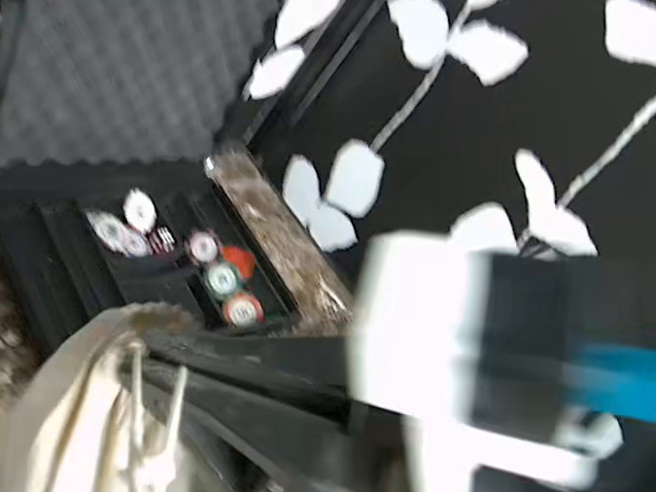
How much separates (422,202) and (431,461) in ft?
2.434

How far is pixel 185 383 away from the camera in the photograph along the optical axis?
212 mm

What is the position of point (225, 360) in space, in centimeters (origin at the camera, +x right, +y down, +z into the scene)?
(-3.4, 3.5, 21.5)

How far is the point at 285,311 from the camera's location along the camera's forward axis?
713 mm

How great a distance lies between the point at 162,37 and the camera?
0.607 metres

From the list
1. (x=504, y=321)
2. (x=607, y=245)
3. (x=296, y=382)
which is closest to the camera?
(x=504, y=321)

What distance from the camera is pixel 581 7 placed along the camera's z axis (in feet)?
2.512

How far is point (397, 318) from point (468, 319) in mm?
14

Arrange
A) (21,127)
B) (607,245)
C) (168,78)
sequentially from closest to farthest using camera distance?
(21,127), (168,78), (607,245)

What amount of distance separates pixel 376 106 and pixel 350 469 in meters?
0.741

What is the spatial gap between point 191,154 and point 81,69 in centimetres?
20.7

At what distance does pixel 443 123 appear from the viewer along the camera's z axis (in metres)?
0.859

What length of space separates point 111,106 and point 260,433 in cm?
48.6

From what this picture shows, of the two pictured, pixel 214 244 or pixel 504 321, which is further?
pixel 214 244

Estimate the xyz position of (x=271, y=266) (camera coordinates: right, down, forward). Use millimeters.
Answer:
(-66, 21, 734)

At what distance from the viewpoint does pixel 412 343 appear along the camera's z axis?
0.477 ft

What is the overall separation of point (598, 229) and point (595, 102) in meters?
0.123

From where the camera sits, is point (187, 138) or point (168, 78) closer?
point (168, 78)

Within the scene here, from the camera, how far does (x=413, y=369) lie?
0.480 ft

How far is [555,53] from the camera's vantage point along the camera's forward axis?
2.579 feet

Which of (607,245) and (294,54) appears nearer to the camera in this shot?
(607,245)

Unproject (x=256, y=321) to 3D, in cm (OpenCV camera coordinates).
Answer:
(-7.7, 7.2, 67.6)

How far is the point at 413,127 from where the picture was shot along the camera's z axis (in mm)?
880
